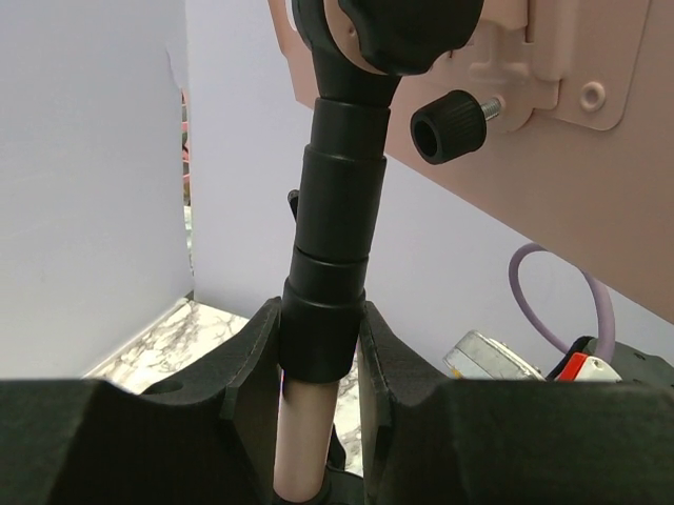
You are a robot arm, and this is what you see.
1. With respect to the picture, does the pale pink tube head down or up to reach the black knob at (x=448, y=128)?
up
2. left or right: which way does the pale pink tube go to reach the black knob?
right
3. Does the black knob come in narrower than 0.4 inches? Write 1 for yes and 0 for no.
0
